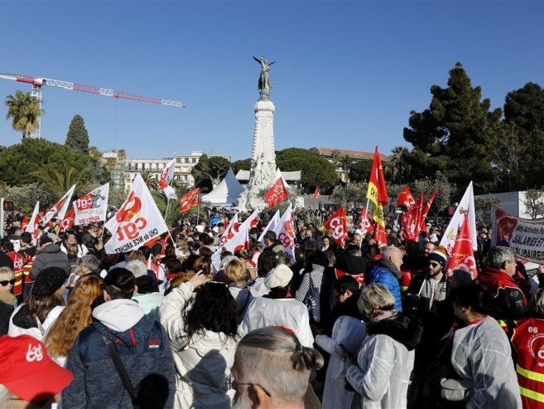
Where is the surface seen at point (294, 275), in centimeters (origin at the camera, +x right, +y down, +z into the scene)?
(29, 92, 689)

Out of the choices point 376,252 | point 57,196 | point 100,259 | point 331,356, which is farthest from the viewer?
point 57,196

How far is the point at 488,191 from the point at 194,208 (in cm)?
2261

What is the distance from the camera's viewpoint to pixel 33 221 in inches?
531

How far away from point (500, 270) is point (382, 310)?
1.86m

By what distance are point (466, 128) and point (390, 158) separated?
108ft

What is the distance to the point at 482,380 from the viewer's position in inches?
126

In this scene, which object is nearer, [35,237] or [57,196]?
[35,237]

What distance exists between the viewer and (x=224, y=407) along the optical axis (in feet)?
11.8

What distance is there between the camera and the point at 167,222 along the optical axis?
24.9m

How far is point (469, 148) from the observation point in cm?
4268

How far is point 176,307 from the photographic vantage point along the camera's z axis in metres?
3.73

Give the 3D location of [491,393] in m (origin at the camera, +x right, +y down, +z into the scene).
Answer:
(1.30, 1.12, 3.14)

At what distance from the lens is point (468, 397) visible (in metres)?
3.27

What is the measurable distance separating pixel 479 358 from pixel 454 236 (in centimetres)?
492

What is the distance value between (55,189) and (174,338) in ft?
100

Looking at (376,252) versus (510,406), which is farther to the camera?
(376,252)

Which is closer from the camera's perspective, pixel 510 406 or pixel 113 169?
pixel 510 406

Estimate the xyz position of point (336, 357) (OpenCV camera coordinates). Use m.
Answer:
(0.48, 1.12, 3.89)

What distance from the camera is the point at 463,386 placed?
3.28m

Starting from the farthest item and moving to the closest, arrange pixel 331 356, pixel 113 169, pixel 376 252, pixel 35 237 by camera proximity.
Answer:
pixel 113 169
pixel 35 237
pixel 376 252
pixel 331 356

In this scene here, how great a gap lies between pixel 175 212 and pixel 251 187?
70.3 ft

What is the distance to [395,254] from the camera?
605 cm
